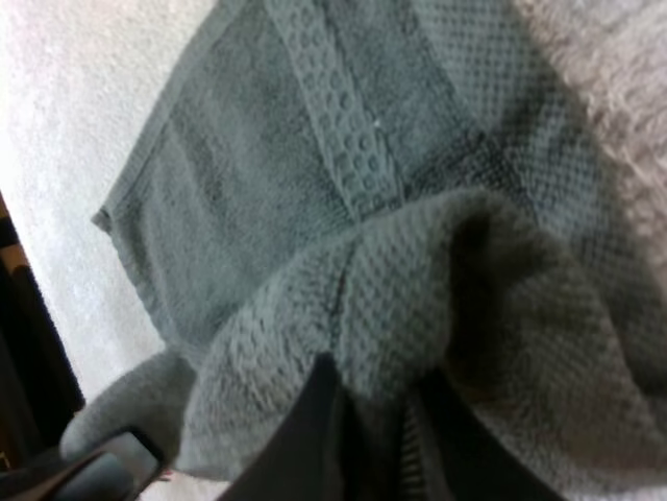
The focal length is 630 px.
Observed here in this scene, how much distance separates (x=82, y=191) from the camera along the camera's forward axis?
407 mm

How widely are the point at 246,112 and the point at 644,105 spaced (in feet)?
0.445

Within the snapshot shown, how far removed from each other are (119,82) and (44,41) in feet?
0.348

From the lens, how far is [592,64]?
0.118 metres

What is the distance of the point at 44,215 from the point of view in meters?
0.513

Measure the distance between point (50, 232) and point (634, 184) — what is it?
48.6 centimetres

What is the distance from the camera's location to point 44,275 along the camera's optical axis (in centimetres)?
59.0

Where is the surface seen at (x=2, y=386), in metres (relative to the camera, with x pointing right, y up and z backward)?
(-0.498, -0.186, -0.941)

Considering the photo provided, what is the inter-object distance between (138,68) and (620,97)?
22.2cm

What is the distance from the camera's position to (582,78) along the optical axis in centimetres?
12.0

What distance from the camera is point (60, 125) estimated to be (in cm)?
39.8

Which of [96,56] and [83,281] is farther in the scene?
[83,281]

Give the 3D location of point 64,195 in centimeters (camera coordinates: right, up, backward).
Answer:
(-19.2, 4.5, -44.4)

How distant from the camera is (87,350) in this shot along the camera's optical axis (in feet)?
1.800

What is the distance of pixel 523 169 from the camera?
13.9cm

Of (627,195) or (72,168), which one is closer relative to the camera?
(627,195)

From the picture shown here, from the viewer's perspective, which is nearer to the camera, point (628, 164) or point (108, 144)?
point (628, 164)
